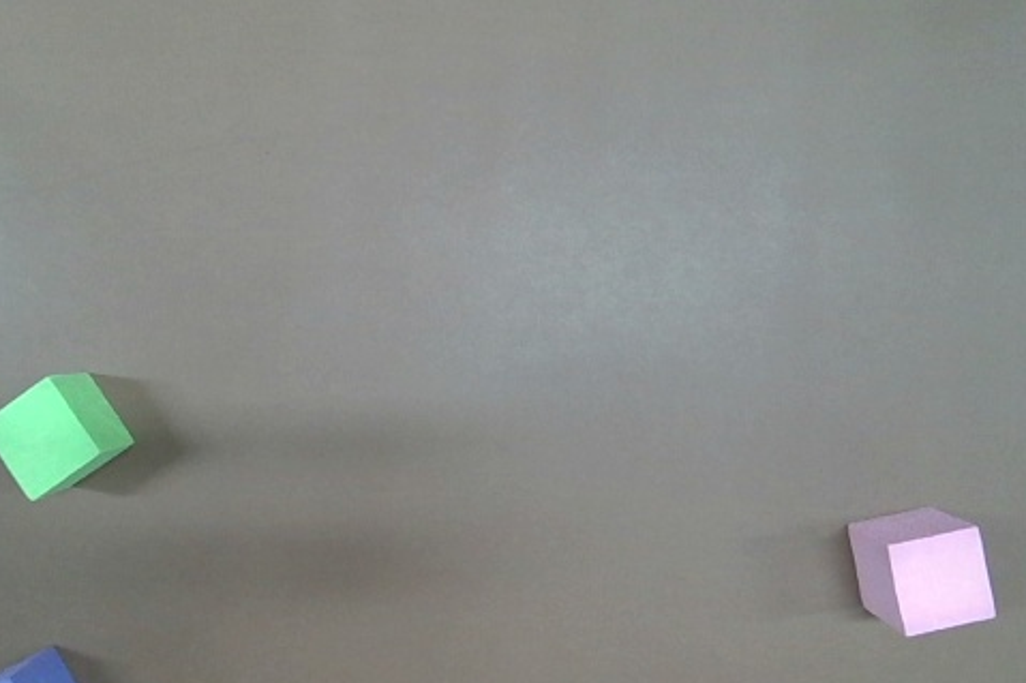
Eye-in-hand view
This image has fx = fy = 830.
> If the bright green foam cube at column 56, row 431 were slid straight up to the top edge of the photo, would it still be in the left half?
Yes.
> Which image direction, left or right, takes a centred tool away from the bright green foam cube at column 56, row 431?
Right.
